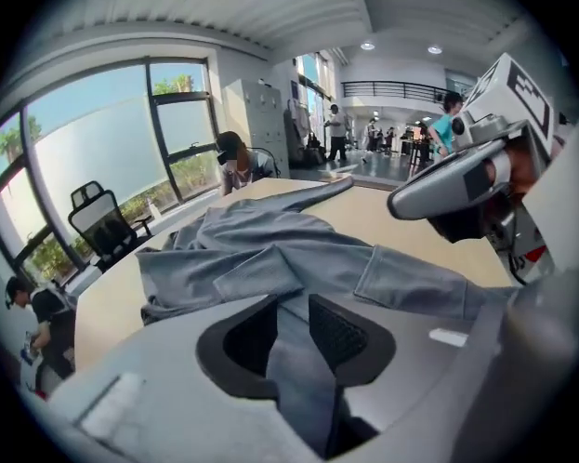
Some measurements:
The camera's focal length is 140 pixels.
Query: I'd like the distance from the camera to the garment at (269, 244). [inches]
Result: 10.9 in
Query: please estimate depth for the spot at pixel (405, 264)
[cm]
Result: 19.4 cm
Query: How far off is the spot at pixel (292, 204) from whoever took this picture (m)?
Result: 0.409 m
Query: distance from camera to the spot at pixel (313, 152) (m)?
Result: 2.973 m
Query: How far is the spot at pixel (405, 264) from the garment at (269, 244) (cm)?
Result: 25.3 cm
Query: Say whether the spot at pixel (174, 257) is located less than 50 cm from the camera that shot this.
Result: yes
